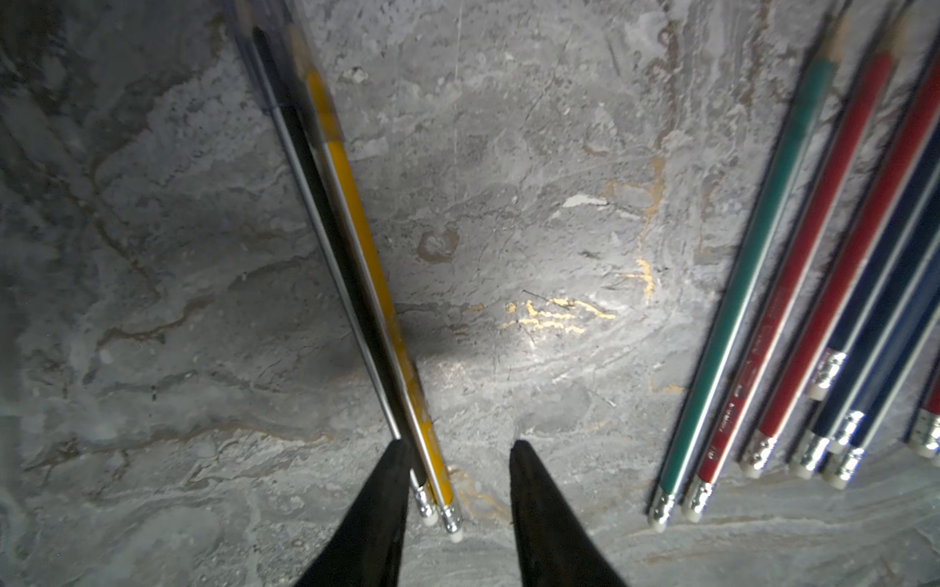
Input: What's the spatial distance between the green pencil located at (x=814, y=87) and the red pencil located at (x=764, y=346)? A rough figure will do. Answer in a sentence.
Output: That's roughly 3 inches.
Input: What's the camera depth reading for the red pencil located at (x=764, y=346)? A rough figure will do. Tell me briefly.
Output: Roughly 5 inches from the viewpoint.
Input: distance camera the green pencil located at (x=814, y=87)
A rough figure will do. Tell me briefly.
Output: Looks like 4 inches.
